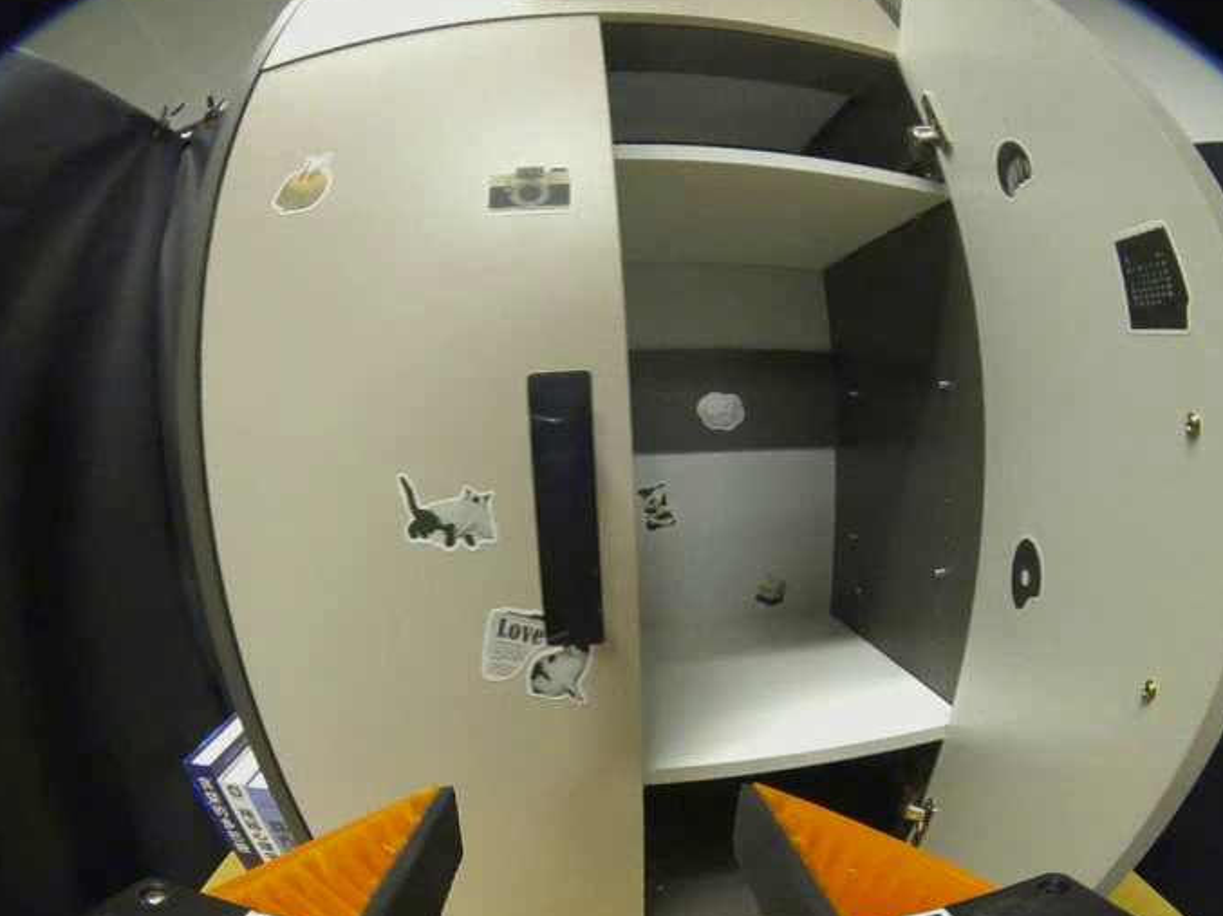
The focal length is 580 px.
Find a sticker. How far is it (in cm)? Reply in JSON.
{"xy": [448, 524], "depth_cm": 30.4}
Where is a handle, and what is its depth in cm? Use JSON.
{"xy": [553, 389], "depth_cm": 25.2}
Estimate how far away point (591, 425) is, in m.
0.26
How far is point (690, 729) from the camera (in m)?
0.41
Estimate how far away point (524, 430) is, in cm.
29.4
